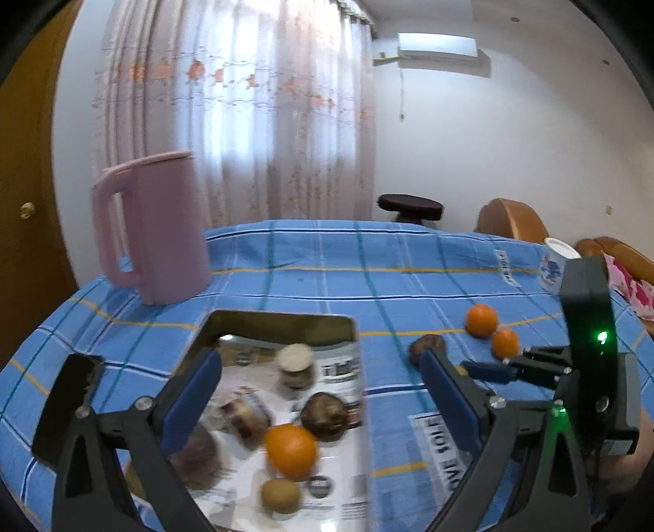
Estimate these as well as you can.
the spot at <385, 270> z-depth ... 16.3 inches
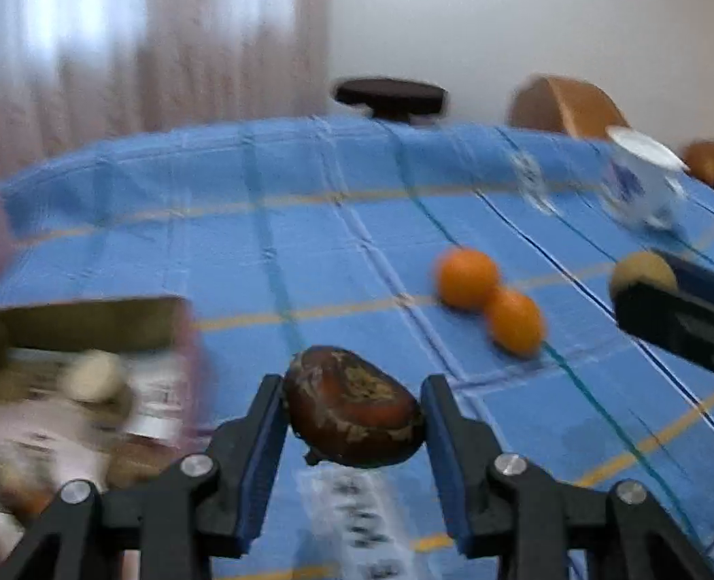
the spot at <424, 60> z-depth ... 87.7 inches
